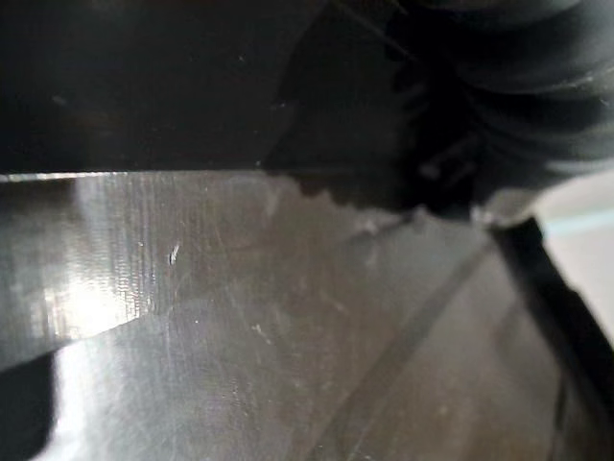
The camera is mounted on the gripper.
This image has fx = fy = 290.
Input: Determine whether the surface at [121, 148] is positioned at a distance of less than 25 millimetres from the camera. Answer yes or no.
Output: no
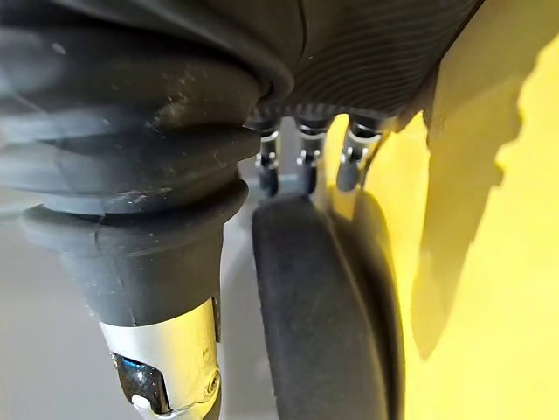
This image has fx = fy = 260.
Input: Determine whether the surface at [413, 395] is positioned at a distance of less than 60 millimetres from the camera. Answer yes or no.
Output: no
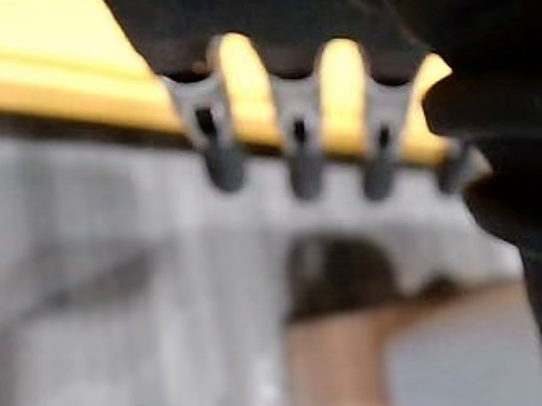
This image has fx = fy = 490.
Input: Determine whether the surface at [144, 372] is positioned at a distance of less than 1000 millimetres from the camera. Answer yes or no.
Output: yes
